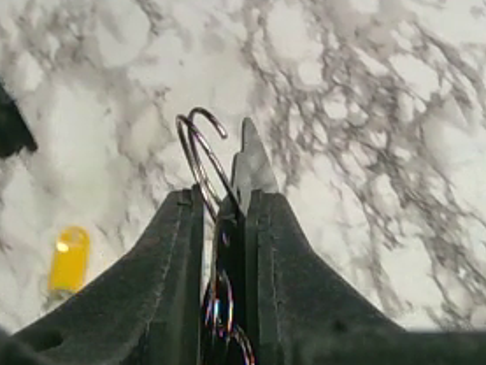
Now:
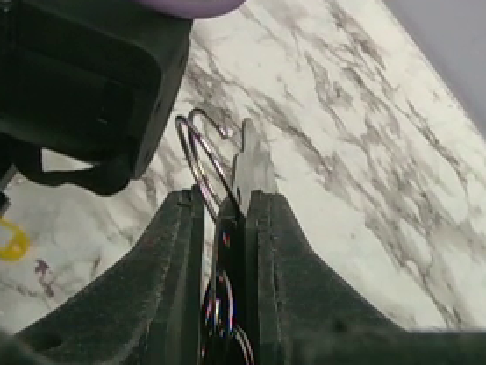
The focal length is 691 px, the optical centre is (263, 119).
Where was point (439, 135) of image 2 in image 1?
out of view
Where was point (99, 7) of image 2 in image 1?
moved
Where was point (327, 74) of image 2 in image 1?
out of view
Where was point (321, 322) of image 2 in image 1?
on the gripper
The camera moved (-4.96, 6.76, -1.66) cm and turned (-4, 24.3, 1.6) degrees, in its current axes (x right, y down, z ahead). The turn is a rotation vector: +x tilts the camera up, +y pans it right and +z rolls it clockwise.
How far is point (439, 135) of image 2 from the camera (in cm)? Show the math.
Same point in image 1: out of view, so can't triangulate
Estimated depth ≈ 70.1 cm
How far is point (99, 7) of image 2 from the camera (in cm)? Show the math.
Same point in image 1: it moved, so can't triangulate
Estimated depth ≈ 22.2 cm
